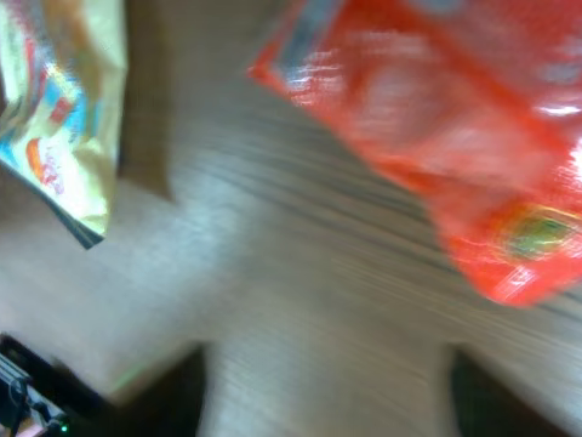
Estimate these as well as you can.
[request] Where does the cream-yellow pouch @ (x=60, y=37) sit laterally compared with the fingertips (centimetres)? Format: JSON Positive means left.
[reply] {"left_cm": 14.5}
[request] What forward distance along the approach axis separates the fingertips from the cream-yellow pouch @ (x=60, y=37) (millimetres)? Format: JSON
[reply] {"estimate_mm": 158}
